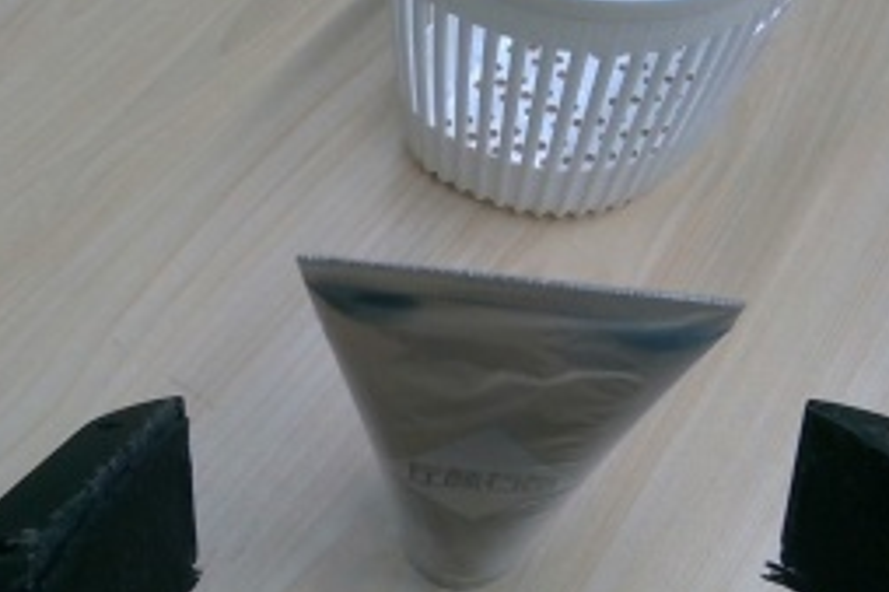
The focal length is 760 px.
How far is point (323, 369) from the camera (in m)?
0.257
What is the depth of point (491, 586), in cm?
23.0
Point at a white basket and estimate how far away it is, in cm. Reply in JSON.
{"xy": [610, 96], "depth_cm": 22.5}
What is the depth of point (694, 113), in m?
0.242
